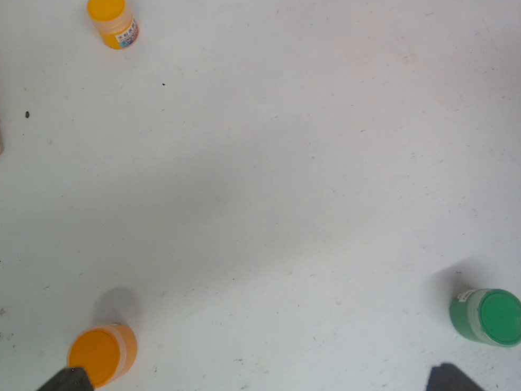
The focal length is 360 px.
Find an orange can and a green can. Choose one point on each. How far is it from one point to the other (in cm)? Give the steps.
Orange can: pixel (106, 355), depth ≈ 21.7 cm
Green can: pixel (492, 316), depth ≈ 22.7 cm
Difference across the image ≈ 24.3 cm
Depth difference = 22.7 - 21.7 = 1.0 cm
Straight-line distance = √(difference across the image² + depth difference²) = √(24.3² + 1.0²) = 24.3 cm
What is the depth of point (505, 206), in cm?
28.3
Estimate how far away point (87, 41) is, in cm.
32.2
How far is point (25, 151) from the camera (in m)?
0.291
